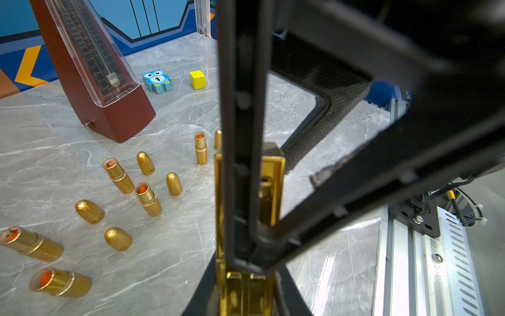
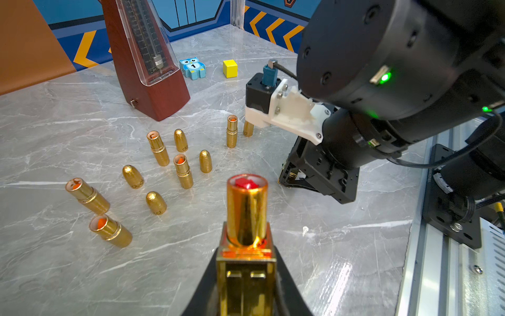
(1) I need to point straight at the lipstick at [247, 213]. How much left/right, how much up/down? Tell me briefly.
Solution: 0.000 m to the left and 0.039 m up, roughly.
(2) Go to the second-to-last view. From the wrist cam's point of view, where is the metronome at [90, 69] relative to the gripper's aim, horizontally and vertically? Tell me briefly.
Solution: I'd say 0.223 m to the left and 0.075 m up.
